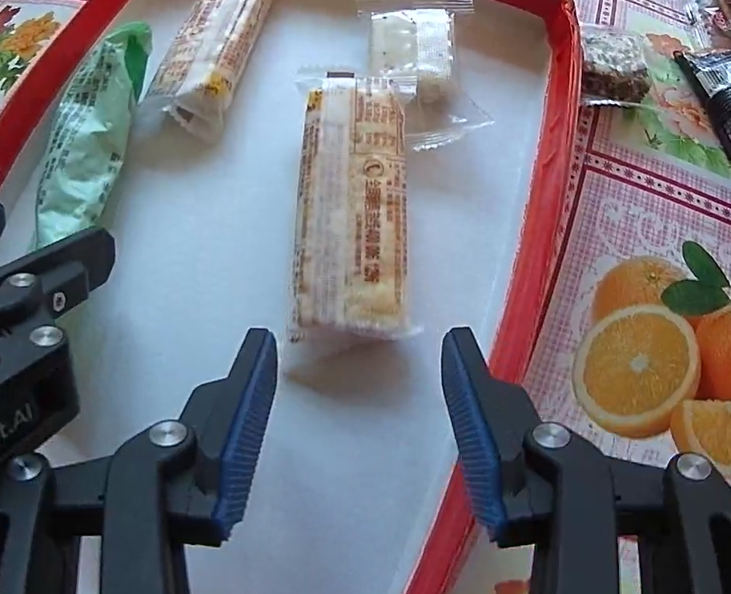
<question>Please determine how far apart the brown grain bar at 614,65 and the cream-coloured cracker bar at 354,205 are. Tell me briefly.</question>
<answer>12.3 centimetres</answer>
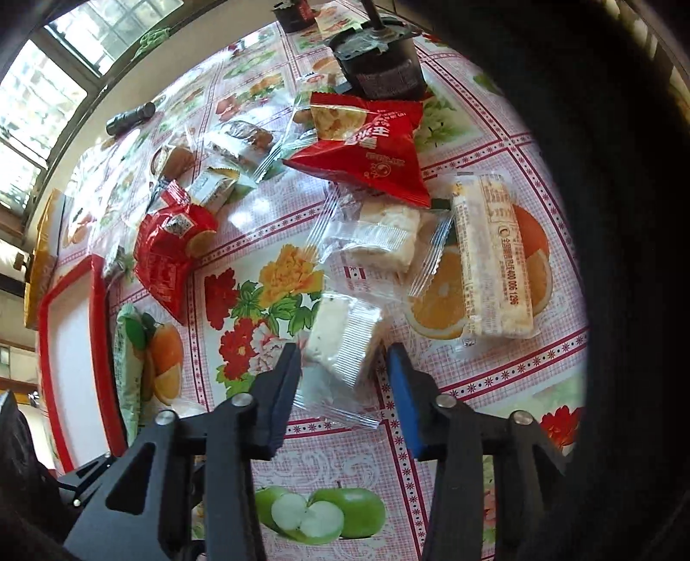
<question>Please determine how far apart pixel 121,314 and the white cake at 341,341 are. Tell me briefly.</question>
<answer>17.4 centimetres</answer>
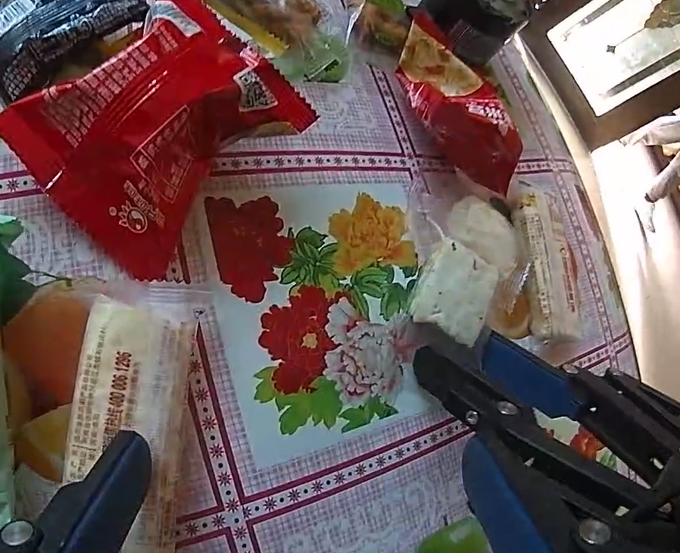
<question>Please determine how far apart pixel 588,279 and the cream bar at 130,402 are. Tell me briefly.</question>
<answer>26.3 centimetres</answer>
